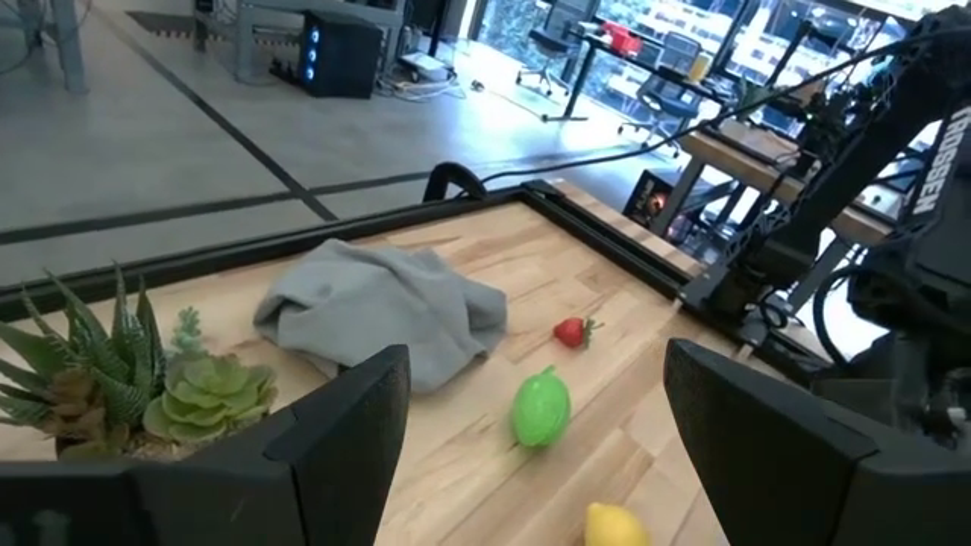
Q: quick check: the grey cloth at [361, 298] left or right of the tool tip
Format: JSON
A: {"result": "left"}
Q: How much more forward travel do the fingers need to be level with the potted plant at [129, 399]? (Unit: meters) Format: JSON
A: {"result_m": 0.117}
Q: how far is the grey cloth in front of gripper along the direction its pointing
(Unit: meters) Format: JSON
A: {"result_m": 0.293}
Q: How far must I translate sideways so my jaws align with the potted plant at [129, 399]? (Unit: meters) Format: JSON Use signs: + is right.
A: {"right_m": -0.196}
